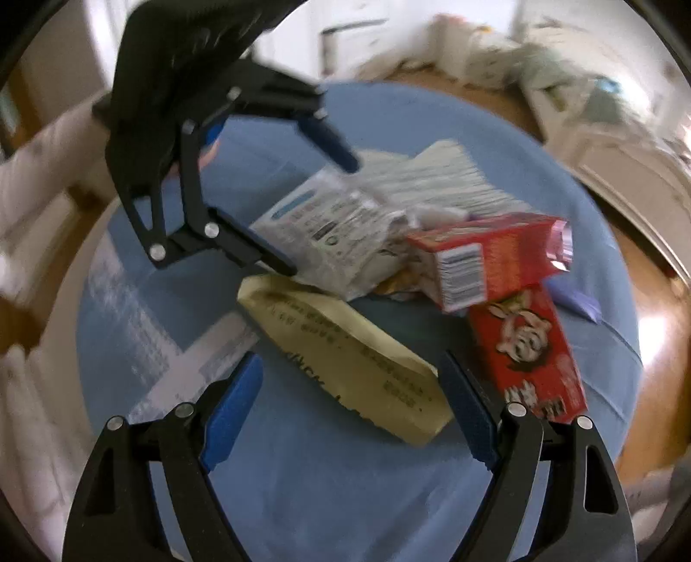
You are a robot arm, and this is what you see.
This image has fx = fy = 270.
> How far away does point 316,71 sit from the point where this was shot?
A: 59 cm
B: 39 cm
C: 88 cm
C
> How far away does point 429,316 sit from the point where this was shot?
A: 9 cm
B: 6 cm
C: 13 cm
D: 19 cm
D
> How far away does point 371,502 sit from the point where this was shot?
A: 25 cm
B: 13 cm
B
